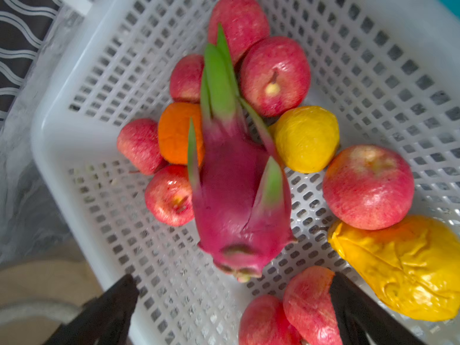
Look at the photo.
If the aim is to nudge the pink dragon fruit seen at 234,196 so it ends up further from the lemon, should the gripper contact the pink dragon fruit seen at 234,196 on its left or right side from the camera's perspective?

right

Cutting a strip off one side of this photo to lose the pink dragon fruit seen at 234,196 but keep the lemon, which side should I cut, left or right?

left

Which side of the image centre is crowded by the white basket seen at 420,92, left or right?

right

